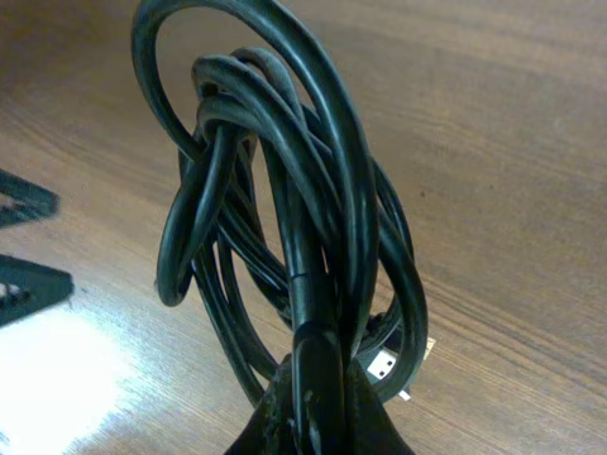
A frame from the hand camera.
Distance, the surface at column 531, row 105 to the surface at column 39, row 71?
24.6 inches
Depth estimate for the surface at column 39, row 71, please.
22.9 inches
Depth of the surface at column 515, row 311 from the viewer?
13.5 inches
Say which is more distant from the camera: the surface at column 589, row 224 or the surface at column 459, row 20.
the surface at column 459, row 20
